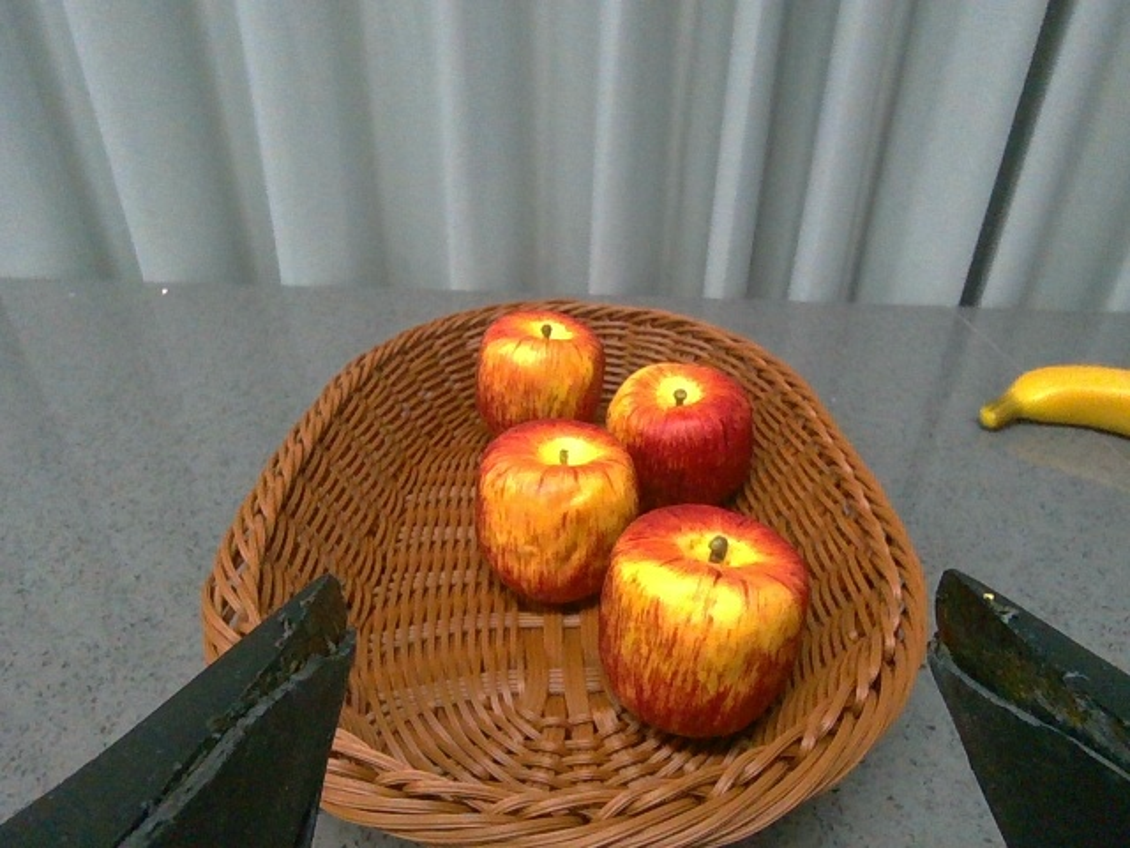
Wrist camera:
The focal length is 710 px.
Question: From the camera's view, is the claim 'the banana is not left of the apple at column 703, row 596' mistaken?
Answer: no

Question: If the banana slid into the apple, which way would the apple get knocked from the camera's view, right or left?
Answer: left

Question: A caption banner slides in from one edge of the photo. From which edge, top or bottom, must it come to cover the apple before the banana?
Answer: bottom

